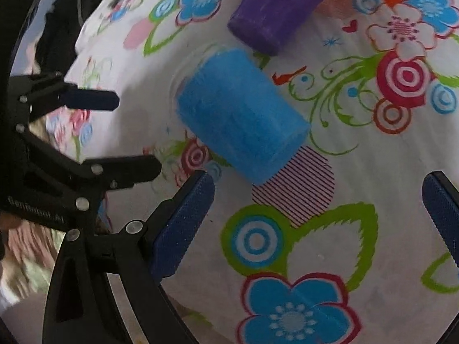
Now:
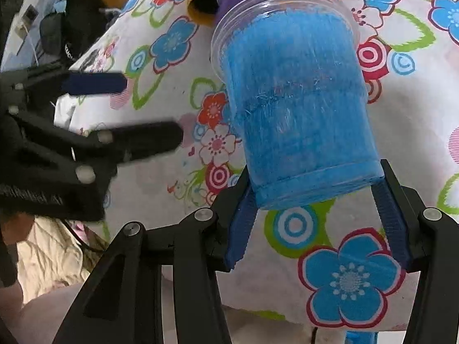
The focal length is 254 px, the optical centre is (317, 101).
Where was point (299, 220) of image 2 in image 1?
[262, 238]
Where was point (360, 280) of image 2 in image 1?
[304, 324]
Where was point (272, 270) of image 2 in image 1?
[216, 276]
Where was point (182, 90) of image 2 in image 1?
[194, 50]
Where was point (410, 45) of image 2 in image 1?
[458, 81]
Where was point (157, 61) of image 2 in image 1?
[182, 13]
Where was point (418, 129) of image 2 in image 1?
hidden
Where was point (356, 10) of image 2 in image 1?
[409, 21]
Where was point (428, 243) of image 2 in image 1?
on the gripper
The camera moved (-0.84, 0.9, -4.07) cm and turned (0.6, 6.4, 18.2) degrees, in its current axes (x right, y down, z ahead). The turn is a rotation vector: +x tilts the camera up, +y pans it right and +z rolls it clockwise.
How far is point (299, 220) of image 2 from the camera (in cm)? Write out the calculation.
Same point in image 1: (262, 238)
Lens distortion: too large to triangulate
Depth ≈ 19.3 cm
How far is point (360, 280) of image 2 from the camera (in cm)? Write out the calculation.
Same point in image 1: (304, 324)
Lens distortion: too large to triangulate
Depth ≈ 16.5 cm
